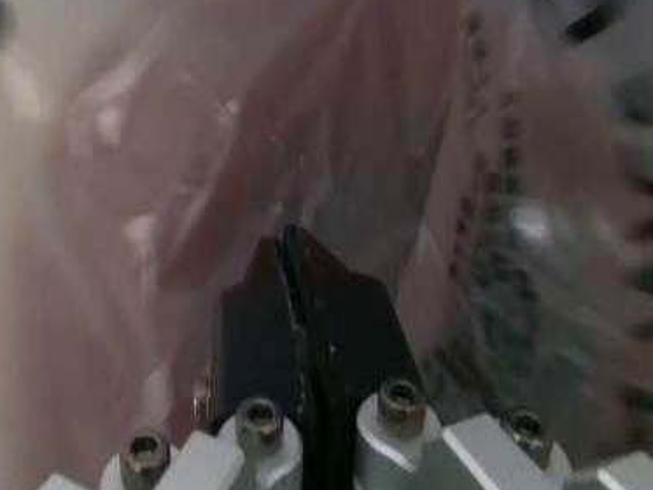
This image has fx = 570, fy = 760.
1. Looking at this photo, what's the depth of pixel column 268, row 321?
10.9 centimetres or so.
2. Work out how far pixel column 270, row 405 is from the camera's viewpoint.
Somewhere near 8.5 centimetres.
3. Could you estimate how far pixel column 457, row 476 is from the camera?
Close to 7.8 centimetres.
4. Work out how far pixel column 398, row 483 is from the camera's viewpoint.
Close to 8.7 centimetres.
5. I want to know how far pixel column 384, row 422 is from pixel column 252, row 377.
About 2.3 centimetres.
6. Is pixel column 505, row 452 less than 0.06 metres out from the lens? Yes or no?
No
